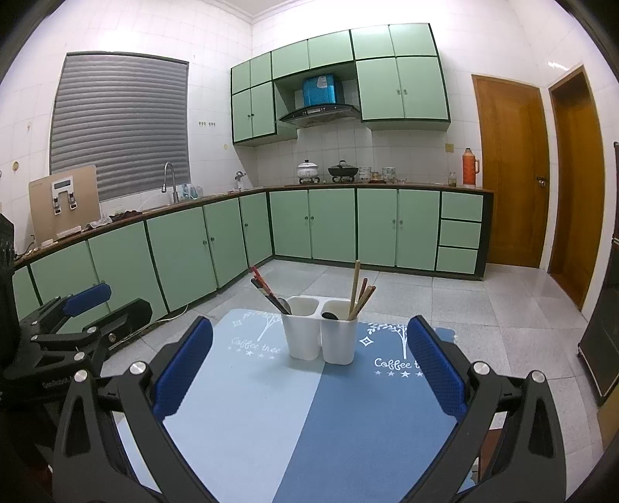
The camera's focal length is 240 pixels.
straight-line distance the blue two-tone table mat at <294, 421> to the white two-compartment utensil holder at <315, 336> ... 17cm
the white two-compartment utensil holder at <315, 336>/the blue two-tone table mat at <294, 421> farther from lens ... The white two-compartment utensil holder
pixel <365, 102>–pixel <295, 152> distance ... 115cm
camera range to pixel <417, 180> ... 217cm
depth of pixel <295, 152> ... 268cm
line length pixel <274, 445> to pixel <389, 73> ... 239cm
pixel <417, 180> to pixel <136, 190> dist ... 266cm
